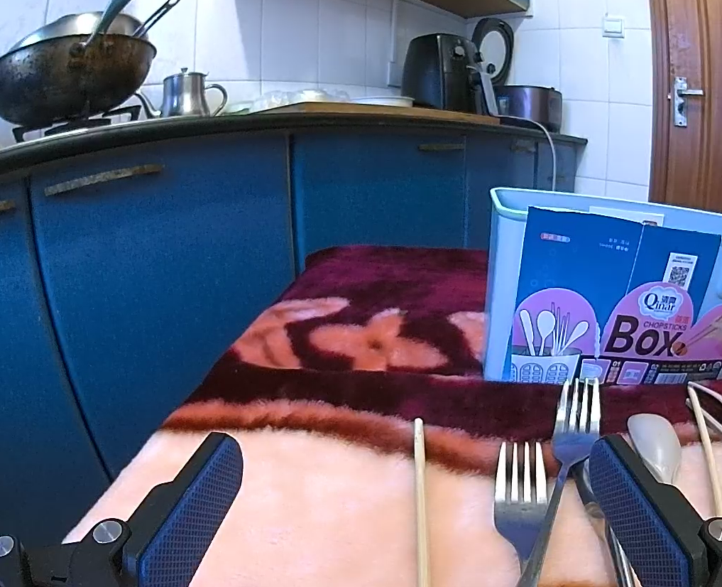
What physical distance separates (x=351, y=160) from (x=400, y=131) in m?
0.134

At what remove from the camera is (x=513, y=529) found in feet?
0.488

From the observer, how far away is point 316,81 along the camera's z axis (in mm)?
1201

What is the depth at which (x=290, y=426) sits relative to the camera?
0.747ft

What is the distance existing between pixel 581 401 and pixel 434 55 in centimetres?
119.6

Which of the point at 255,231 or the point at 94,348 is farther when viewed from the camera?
the point at 255,231

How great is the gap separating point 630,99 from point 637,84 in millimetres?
64

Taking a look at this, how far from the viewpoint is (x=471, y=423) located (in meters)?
0.217

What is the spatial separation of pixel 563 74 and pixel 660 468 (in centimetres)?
165.0

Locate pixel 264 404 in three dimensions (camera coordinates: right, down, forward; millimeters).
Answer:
(-58, 65, 249)

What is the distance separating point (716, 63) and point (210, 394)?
1.644 m

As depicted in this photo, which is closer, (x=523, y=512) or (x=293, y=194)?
(x=523, y=512)

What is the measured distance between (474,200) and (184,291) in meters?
0.708

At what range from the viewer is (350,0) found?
118.6cm

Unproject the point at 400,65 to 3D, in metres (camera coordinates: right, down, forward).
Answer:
(0.116, -0.808, 1.405)

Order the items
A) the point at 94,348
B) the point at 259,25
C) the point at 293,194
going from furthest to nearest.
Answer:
the point at 259,25
the point at 293,194
the point at 94,348

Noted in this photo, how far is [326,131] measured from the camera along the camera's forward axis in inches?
26.19

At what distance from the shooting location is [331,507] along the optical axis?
172 millimetres

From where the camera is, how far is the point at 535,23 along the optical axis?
1.390m

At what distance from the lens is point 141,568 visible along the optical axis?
6.0 cm

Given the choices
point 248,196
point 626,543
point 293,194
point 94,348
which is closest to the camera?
point 626,543

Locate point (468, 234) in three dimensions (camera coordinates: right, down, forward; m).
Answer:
(0.254, -0.142, 1.015)

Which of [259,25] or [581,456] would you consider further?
[259,25]
